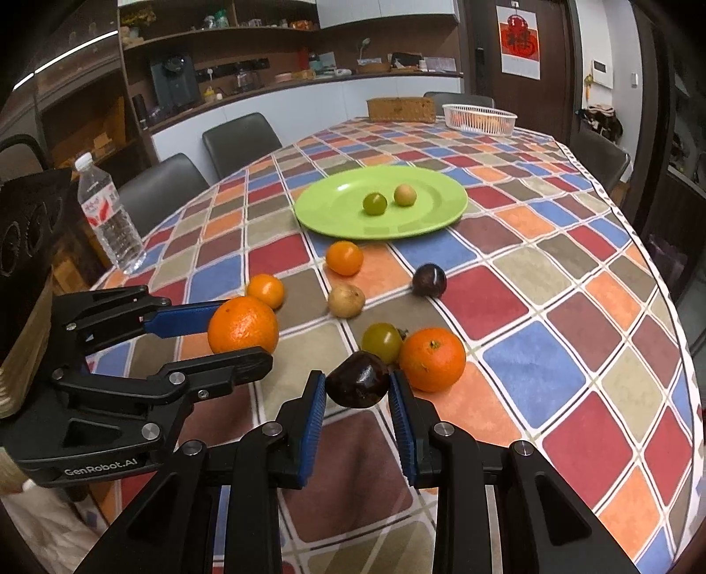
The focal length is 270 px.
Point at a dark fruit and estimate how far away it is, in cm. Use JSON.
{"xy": [358, 381], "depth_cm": 11.2}
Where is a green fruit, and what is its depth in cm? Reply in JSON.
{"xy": [373, 204], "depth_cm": 30.3}
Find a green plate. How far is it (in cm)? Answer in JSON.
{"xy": [329, 208], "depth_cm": 34.0}
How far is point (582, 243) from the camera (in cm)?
25.0
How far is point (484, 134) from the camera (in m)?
0.660
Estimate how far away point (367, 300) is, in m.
0.225
